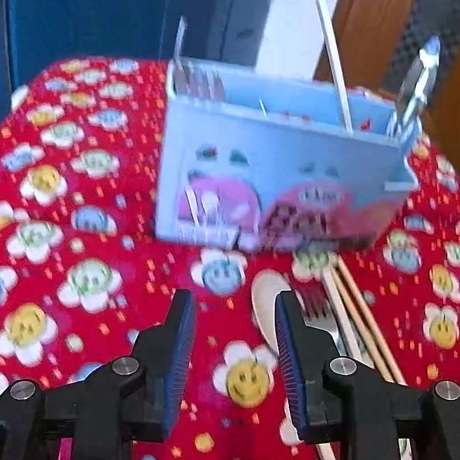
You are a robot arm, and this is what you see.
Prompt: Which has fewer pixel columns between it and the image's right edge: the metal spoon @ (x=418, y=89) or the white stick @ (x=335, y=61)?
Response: the metal spoon

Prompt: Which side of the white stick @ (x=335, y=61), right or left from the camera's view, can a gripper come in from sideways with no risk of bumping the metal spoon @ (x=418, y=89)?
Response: left

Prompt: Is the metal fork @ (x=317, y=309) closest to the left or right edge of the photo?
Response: right

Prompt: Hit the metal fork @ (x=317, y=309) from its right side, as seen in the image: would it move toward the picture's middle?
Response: yes

